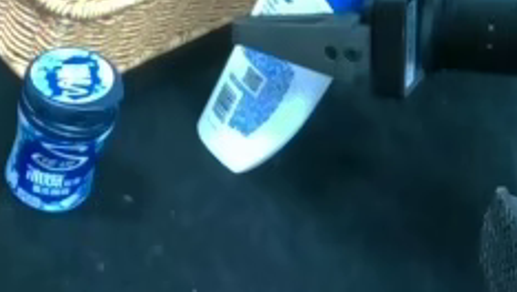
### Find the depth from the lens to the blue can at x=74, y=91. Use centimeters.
34.5 cm.

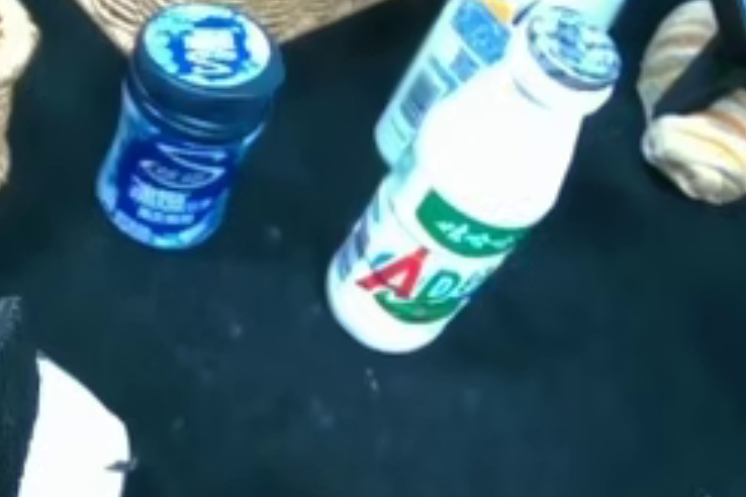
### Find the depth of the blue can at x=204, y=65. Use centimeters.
31.7 cm.

